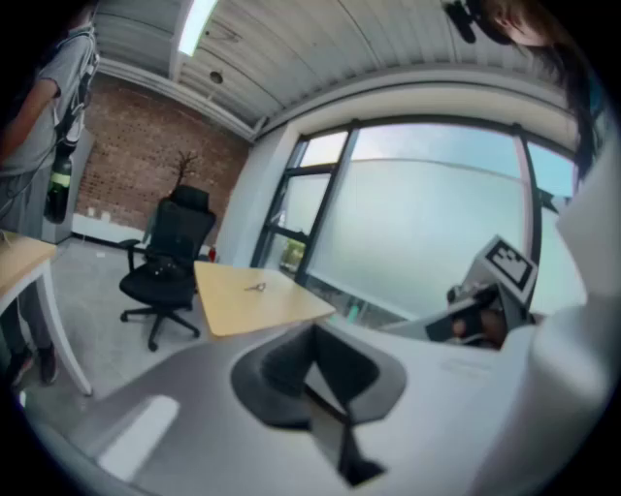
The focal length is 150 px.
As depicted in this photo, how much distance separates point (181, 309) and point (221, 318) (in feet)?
4.650

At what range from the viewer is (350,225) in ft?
4.334

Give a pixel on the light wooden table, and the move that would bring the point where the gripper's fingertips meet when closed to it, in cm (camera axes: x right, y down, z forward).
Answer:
(280,306), offset (-14.6, 20.4, 50.6)

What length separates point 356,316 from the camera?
1.176 metres

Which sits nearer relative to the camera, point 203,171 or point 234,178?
point 203,171

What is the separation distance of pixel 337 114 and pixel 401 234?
1.636 metres

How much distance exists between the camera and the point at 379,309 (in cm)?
105.8

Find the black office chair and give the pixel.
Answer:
(170, 261)

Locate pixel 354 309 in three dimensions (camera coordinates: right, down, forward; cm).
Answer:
(37.3, 53.5, 120.3)

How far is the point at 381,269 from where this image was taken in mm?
1087

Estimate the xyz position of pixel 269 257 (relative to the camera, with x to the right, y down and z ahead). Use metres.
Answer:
(-0.638, 0.128, 2.129)

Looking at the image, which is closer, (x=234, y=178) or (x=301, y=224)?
(x=301, y=224)

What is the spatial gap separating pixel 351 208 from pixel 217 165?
2.499m

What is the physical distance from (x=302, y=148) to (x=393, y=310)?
2428mm

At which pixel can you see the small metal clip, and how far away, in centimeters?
(255, 287), 71.4 centimeters

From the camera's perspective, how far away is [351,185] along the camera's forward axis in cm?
139.0

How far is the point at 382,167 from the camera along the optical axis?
121.7cm

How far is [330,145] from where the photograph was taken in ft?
5.690

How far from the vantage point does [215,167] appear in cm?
214.9
